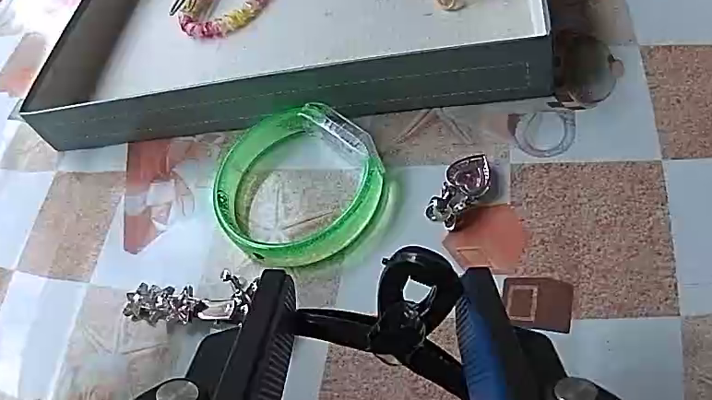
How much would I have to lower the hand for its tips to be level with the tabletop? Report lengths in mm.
The tips are 73 millimeters up.
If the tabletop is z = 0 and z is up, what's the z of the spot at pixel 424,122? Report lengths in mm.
It's 0 millimeters up.
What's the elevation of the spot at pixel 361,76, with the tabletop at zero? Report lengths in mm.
It's 26 millimeters up.
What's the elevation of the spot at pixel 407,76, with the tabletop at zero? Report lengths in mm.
Its height is 22 millimeters.
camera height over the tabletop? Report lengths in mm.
It's 194 millimeters up.
